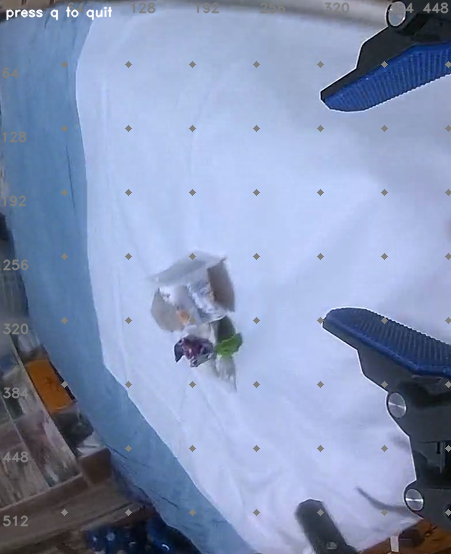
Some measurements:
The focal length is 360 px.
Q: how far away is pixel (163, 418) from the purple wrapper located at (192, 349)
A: 33.4 cm
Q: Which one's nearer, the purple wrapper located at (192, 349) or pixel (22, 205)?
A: the purple wrapper located at (192, 349)
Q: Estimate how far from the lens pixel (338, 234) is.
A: 24.4 cm
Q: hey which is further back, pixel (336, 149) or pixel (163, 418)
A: pixel (163, 418)
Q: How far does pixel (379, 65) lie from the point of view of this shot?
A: 7.2 cm
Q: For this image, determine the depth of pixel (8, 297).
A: 169.6 cm
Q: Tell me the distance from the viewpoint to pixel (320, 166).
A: 23.6 cm
